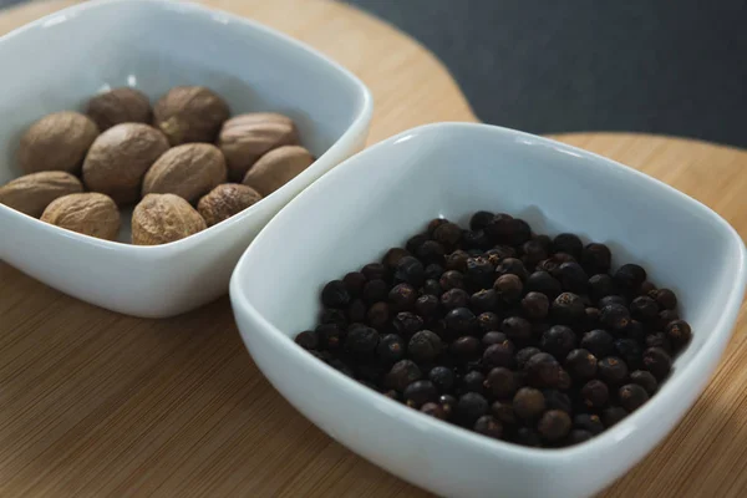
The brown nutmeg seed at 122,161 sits 36.2 cm from the camera.
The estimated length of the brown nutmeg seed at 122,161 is 2.3 cm.
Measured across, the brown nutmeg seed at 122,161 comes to 1.6 cm.
